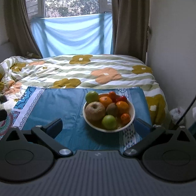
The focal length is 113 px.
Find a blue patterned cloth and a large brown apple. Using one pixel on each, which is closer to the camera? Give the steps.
Blue patterned cloth: at (69, 105), depth ≈ 50.1 cm
Large brown apple: at (95, 111), depth ≈ 37.8 cm
Compare the depths: 37.8 < 50.1
Closer: large brown apple
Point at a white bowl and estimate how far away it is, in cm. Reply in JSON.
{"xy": [132, 110], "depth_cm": 42.9}
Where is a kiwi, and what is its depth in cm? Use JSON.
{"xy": [111, 109], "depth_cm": 39.6}
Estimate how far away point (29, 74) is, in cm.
114.6
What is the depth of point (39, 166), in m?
0.040
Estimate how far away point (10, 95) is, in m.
0.860
